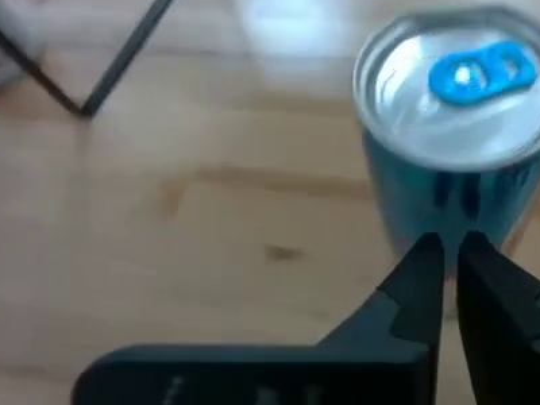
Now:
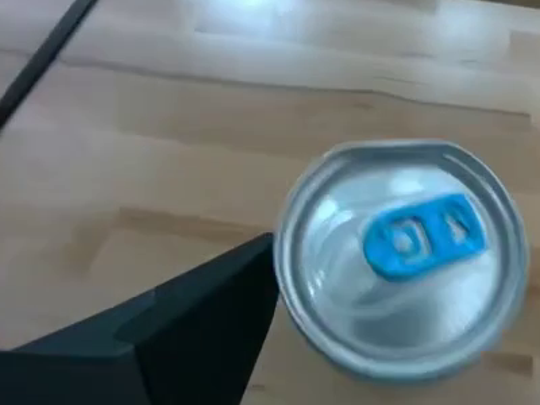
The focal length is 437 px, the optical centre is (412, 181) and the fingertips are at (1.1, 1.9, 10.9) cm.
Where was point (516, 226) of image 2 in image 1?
out of view
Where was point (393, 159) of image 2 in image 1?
[454, 26]
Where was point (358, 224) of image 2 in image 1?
[424, 67]
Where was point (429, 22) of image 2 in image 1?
out of view
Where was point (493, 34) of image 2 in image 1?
[532, 0]
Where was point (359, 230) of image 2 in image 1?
[425, 69]
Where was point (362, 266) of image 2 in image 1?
[428, 97]
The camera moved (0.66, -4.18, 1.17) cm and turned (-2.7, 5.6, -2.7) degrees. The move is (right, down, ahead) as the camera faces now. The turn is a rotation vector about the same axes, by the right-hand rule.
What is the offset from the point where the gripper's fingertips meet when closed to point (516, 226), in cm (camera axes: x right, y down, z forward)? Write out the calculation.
In image 1: out of view, so can't triangulate
Estimated depth: about 11.0 cm
Right of the camera = (x - centre x) * depth / focal length = (516 - 412) * 11.0 / 437 = 2.6 cm
Down from the camera = (y - centre y) * depth / focal length = (226 - 181) * 11.0 / 437 = 1.1 cm
Offset = (right, down, depth) - fingertips = (2.6, 1.1, 11.0) - (1.1, 1.9, 10.9) = (1.5, -0.8, 0.1) cm
Would closing now pinch that exact spot? yes
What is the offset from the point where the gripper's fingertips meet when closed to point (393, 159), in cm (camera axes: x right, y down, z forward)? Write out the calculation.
In image 1: (454, 26)
Lens distortion: small
Without the rotation = (454, 26) rotated by (2.7, -5.6, 2.7) degrees = (419, 5)
Shift in y = 5 - 159 = -154 px
Pixels from centre = 5 - 181 = -176 px
Depth = (focal length * move down - pixels from centre * move ahead) / shift = (437 * (-4.18) - (-176) * 1.17) / (-154) = (-1826.66 - (-205.92)) / (-154) = -1620.74 / (-154) = 10.5 cm
Right of the camera = (x - centre x) * depth / focal length = (393 - 412) * 10.5 / 437 = -0.5 cm
Down from the camera = (y - centre y) * depth / focal length = (159 - 181) * 10.5 / 437 = -0.5 cm
Offset = (right, down, depth) - fingertips = (-0.5, -0.5, 10.5) - (1.1, 1.9, 10.9) = (-1.6, -2.4, -0.4) cm
Would closing now pinch that exact spot? no
